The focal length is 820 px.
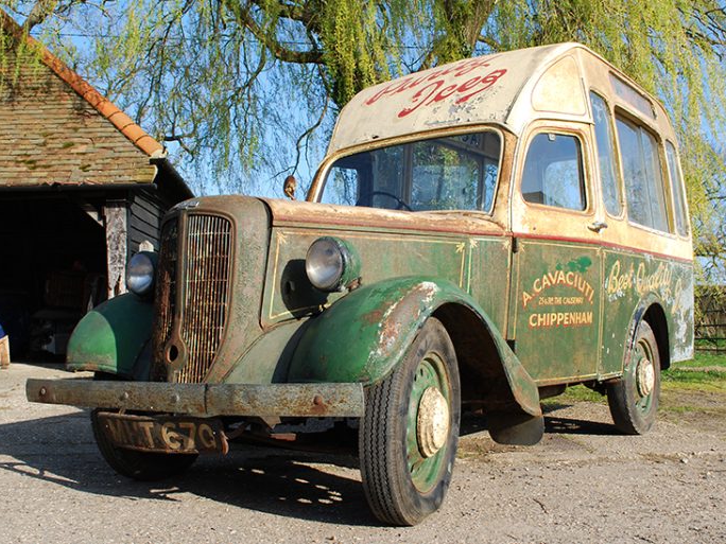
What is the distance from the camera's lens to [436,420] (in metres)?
3.75

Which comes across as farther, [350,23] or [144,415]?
[350,23]

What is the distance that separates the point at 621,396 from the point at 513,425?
5.63 ft

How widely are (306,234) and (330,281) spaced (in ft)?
1.23

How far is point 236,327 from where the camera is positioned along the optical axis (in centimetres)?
381

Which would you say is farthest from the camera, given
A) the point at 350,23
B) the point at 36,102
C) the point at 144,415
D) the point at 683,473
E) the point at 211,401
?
the point at 36,102

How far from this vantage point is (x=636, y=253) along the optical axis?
5.96 m

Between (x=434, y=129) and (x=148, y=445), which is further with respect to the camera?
(x=434, y=129)

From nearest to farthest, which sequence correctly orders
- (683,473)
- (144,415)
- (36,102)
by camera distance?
(144,415)
(683,473)
(36,102)

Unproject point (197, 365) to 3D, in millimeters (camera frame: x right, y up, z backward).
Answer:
(-765, -433, -3832)

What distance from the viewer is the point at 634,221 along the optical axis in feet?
19.8

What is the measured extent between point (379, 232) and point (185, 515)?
64.6 inches

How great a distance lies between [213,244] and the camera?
3904 mm

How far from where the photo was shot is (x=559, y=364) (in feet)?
16.9

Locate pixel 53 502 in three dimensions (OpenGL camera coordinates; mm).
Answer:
(-1507, -1122, -4031)

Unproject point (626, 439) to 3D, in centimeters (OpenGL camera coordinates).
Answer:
(194, -124, -607)

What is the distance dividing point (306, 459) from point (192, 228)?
6.49ft

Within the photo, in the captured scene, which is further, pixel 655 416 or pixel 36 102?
pixel 36 102

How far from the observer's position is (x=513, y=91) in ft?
16.7

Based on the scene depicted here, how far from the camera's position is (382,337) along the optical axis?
3406mm

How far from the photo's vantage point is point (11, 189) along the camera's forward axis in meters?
11.6

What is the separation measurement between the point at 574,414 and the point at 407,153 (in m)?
3.35

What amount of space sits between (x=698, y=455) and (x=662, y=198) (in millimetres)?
2383
